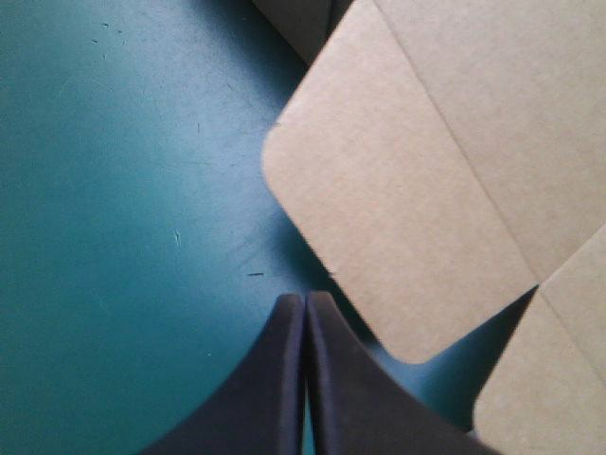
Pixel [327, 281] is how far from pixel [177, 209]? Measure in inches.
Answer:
About 3.9 inches apart.
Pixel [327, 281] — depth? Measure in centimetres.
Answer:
It's about 27.6 centimetres away.
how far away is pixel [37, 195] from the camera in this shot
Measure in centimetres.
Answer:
I'd say 27.4 centimetres.
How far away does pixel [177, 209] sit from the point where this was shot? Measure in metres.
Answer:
I'd say 0.279 metres.
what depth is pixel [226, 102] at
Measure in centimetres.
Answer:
Estimated at 29.8 centimetres.
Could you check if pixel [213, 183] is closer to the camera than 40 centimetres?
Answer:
yes
